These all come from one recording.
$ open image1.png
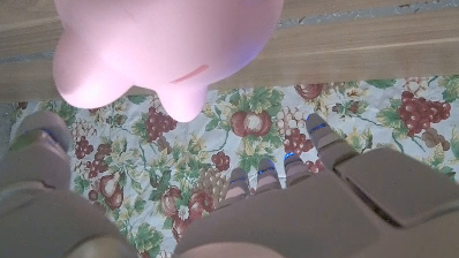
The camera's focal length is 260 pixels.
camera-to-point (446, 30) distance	30.7 centimetres
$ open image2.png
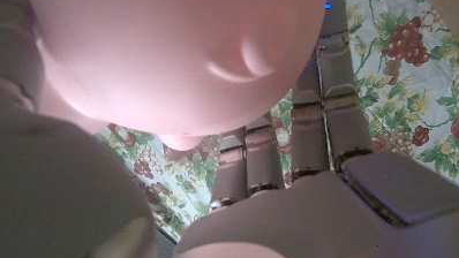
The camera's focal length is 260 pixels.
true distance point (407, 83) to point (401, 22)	11.7 centimetres
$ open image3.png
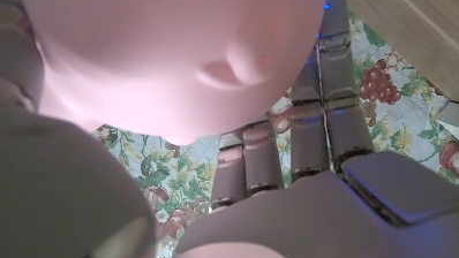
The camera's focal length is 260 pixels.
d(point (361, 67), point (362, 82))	2.8 centimetres
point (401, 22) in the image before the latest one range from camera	47.4 centimetres
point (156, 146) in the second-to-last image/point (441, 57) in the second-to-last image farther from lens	point (156, 146) in the second-to-last image
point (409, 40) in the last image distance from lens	40.3 centimetres
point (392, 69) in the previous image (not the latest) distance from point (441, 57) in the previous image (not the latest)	9.4 centimetres
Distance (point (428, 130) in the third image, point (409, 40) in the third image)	21.5 centimetres
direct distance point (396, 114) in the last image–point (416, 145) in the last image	8.1 centimetres
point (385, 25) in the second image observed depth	48.1 centimetres
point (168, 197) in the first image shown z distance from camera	63.9 centimetres
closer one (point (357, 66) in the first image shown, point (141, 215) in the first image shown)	point (357, 66) in the first image shown
